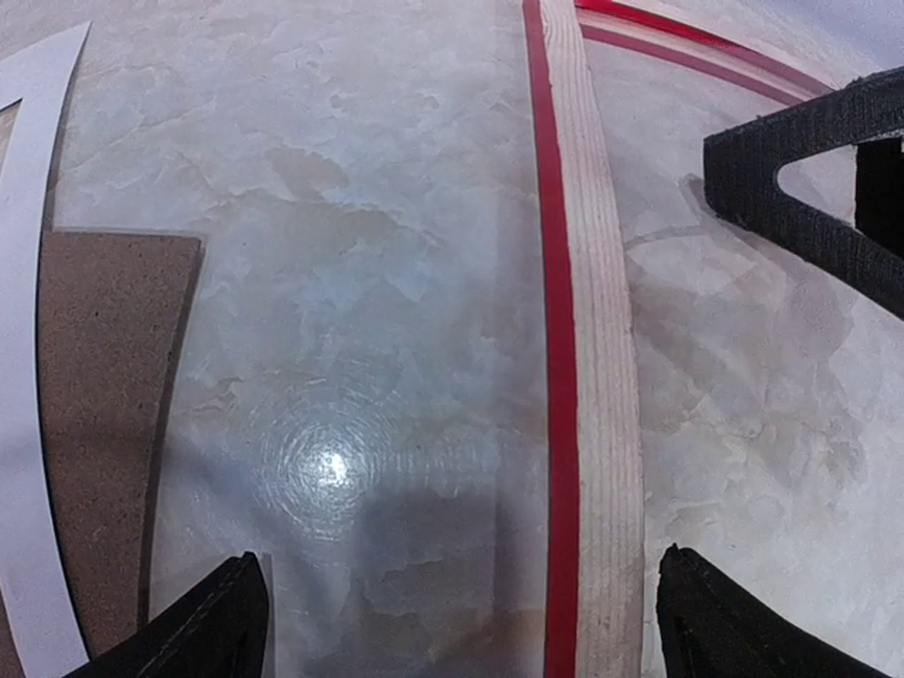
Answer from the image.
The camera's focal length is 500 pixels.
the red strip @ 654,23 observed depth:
6.9 in
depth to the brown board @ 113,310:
4.4 in
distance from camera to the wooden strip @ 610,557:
3.7 in
